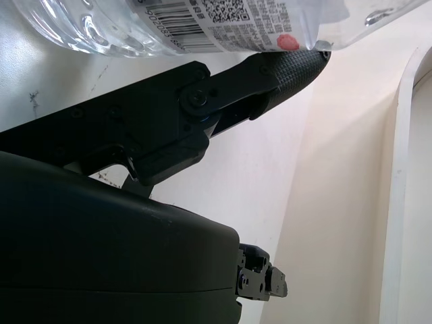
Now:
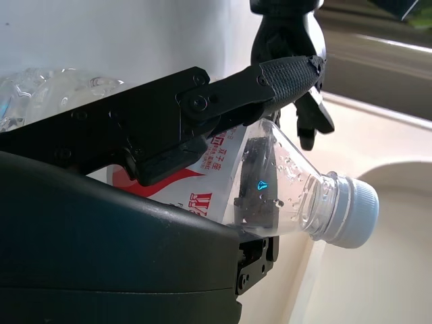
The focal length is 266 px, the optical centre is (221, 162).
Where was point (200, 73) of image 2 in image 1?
on the gripper
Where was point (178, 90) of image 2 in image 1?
on the gripper
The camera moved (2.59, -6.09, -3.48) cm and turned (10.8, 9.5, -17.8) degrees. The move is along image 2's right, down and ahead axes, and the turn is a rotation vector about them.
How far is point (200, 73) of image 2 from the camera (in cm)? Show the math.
Match in image 1: it moves with the camera, so can't triangulate
Depth ≈ 8.4 cm
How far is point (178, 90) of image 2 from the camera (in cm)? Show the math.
Match in image 1: it moves with the camera, so can't triangulate
Depth ≈ 8.0 cm
